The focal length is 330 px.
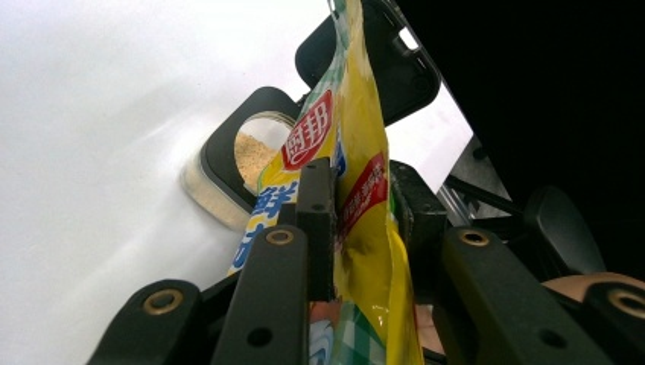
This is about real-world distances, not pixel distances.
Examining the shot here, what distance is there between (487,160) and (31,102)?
69.14 inches

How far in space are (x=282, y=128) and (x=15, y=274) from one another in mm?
209

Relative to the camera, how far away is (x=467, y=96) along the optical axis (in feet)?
4.11

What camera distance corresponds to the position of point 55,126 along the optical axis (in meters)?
0.21

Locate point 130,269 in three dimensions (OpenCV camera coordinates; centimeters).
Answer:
(-13.0, 5.9, 22.2)

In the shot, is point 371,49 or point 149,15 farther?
point 149,15

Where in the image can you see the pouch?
(358,114)

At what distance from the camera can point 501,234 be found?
138.1 centimetres

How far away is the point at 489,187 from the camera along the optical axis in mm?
1584

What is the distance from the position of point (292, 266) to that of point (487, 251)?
41 millimetres

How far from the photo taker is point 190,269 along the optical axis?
9.57 inches

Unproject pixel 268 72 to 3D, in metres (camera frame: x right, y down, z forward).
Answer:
(-0.050, -0.103, 0.307)

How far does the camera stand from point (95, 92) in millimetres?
228

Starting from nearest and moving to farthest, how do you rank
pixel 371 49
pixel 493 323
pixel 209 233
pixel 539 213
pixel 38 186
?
1. pixel 493 323
2. pixel 371 49
3. pixel 38 186
4. pixel 209 233
5. pixel 539 213

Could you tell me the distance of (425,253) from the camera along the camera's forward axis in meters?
0.08

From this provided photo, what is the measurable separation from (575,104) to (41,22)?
50.34 inches

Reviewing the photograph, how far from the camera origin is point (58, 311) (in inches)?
7.80

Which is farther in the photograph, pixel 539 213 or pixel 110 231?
pixel 539 213
